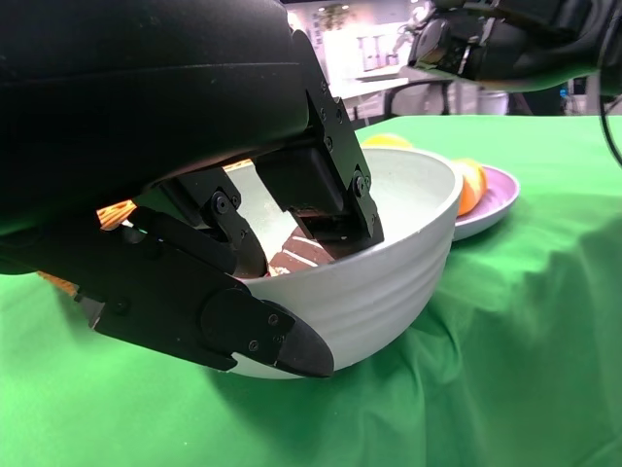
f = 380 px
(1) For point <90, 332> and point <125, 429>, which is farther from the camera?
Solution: point <90, 332>
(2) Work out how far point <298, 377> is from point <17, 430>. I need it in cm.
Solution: 16.7
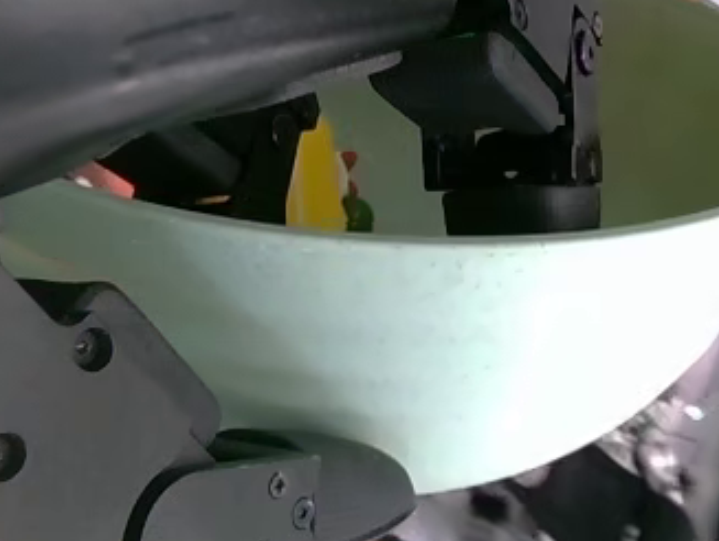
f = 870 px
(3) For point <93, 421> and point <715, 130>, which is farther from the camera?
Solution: point <715, 130>
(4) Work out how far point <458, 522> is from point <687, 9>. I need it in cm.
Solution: 238.3
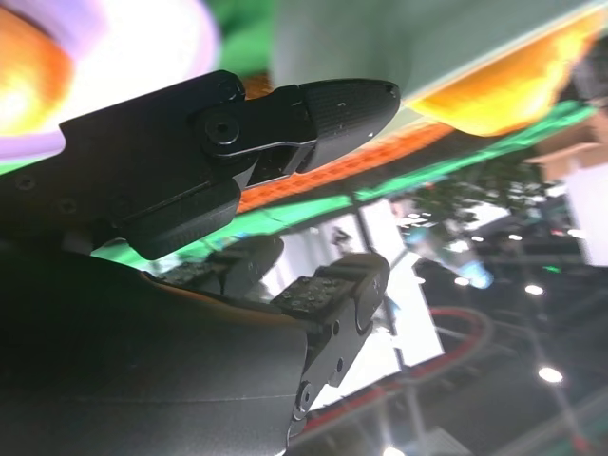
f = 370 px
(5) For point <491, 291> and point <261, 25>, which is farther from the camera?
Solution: point <491, 291>
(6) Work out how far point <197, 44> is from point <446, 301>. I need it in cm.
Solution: 600.9
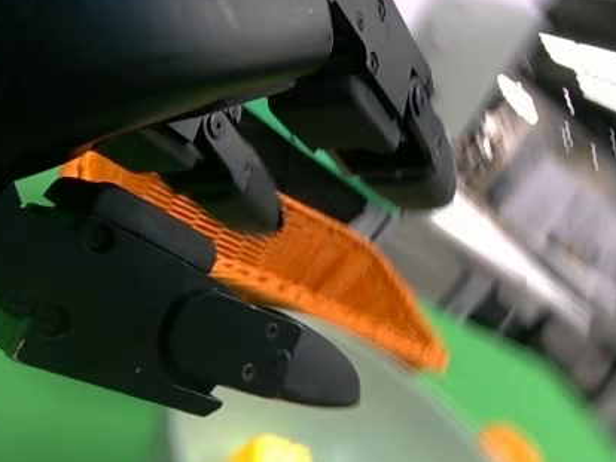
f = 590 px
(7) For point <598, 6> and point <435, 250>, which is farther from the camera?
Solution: point <598, 6>
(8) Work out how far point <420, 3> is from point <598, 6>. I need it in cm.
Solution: 296.0
